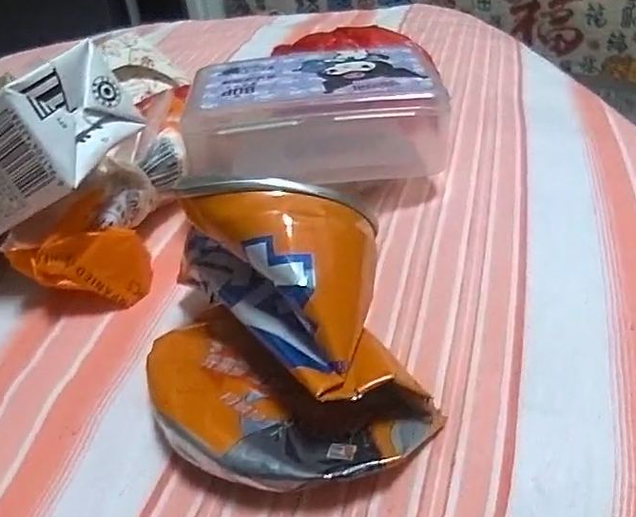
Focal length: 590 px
### Tell me if the crushed orange can near column 290, row 336 is beyond 5 centimetres from the camera. (yes/no)
Yes

### How far is the spot at pixel column 75, row 94 from the crushed orange can near column 290, row 336? Answer in centimetres. A rough figure will do. Just the number.
10

### What distance separates the spot at pixel column 197, row 498 from the camera? Answer in centimetres. A rough figure will do. Just the number.
12

### Next: depth of the spot at pixel column 440, row 0 minus depth of the spot at pixel column 562, row 260. Answer in centimetres. A rough figure will do. Just the number.
71

### Next: the spot at pixel column 103, row 411 or the spot at pixel column 142, row 324, which is closer to the camera?
spot at pixel column 103, row 411

### Looking at this photo, what's the depth of the spot at pixel column 75, row 94? Answer in centimetres. A rough figure will do. Just the number.
16

